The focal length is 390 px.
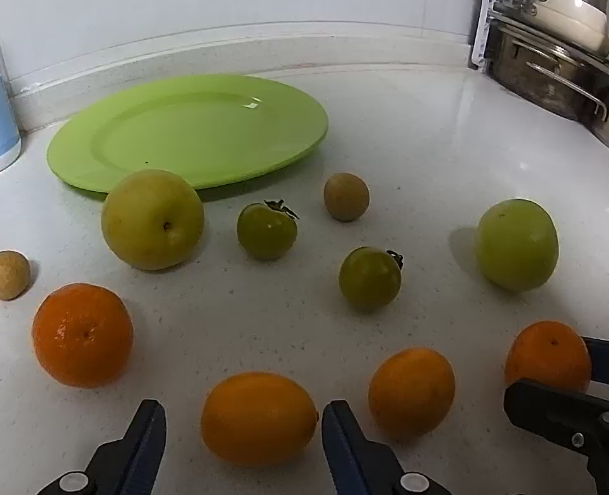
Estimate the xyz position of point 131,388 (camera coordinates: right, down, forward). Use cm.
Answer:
(-6.9, 5.6, 13.7)

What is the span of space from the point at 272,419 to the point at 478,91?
578 millimetres

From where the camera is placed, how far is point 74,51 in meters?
0.318

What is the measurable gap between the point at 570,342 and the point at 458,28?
2.171 feet

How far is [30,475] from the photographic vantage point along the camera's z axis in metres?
0.100

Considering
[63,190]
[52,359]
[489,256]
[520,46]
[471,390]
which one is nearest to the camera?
[52,359]

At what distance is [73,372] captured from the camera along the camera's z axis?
115mm

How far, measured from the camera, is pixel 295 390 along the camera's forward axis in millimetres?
116

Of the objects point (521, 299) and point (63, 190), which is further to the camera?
point (63, 190)

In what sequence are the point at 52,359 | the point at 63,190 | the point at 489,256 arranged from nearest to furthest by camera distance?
1. the point at 52,359
2. the point at 489,256
3. the point at 63,190

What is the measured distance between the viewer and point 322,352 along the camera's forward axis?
160mm

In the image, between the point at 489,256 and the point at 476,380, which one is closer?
the point at 476,380

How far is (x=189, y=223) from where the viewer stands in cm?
17.4

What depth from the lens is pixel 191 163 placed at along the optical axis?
0.844 feet

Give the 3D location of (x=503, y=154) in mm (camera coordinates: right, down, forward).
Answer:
(200, -98, 345)

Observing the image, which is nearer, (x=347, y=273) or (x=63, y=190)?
(x=347, y=273)

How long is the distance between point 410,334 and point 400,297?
0.073 feet

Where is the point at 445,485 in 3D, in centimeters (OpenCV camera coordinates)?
(5.8, 8.6, 12.0)

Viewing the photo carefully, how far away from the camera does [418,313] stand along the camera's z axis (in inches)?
7.18

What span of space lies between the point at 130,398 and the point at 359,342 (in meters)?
0.101

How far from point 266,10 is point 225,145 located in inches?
10.17

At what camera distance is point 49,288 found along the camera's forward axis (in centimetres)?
17.1

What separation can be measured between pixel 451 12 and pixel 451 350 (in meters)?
0.643
